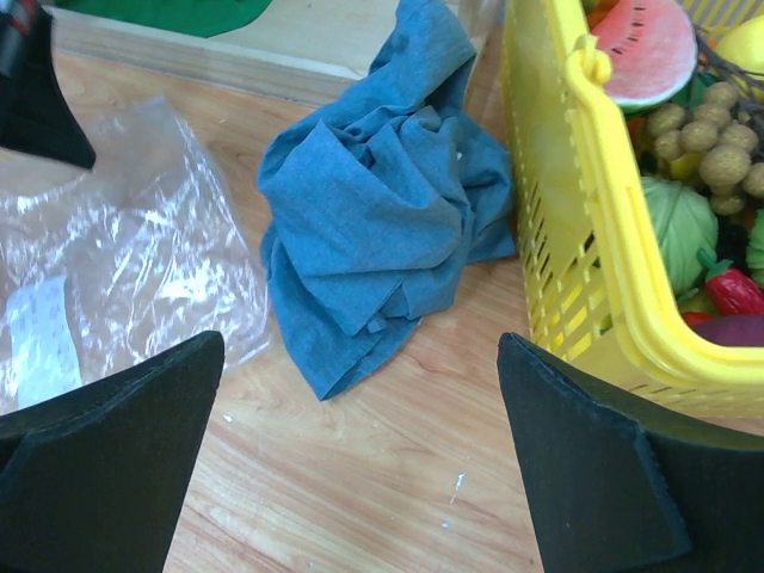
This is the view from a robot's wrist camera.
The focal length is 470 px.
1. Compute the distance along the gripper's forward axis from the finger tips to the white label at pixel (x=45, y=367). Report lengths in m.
0.123
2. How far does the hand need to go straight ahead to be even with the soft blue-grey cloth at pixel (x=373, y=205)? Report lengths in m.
0.165
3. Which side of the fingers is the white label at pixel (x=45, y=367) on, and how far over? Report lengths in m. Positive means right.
-0.285
